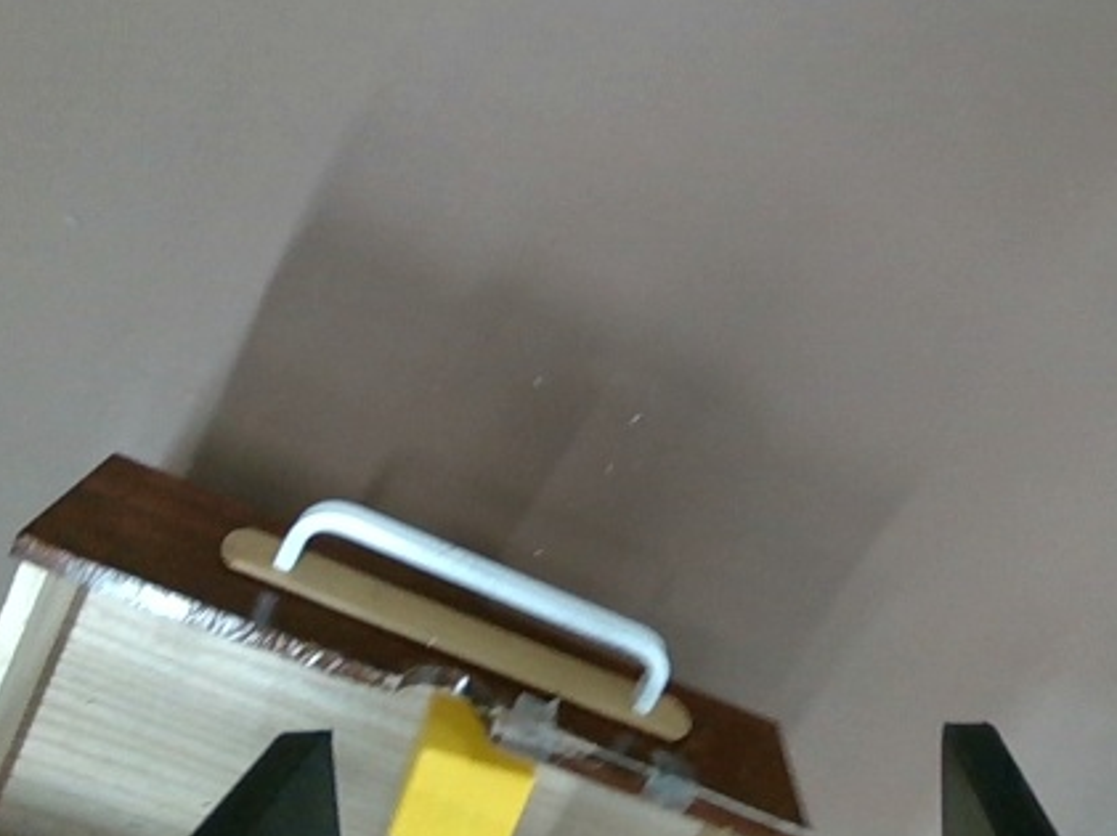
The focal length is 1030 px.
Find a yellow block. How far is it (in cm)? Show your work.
Pixel: (465, 792)
Edge pixels: (413, 765), (526, 804)
Span in pixels = √((526 − 413)² + (804 − 765)²) = 120 px
Real span ≈ 4.9 cm
Distance from the camera = focal length × real span ÷ span in pixels = 1030 × 4.9 ÷ 120 = 42.1 cm
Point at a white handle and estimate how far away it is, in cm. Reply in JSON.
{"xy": [346, 521], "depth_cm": 39.6}
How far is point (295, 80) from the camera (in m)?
0.477
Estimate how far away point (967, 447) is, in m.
0.576
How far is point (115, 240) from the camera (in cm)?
49.5
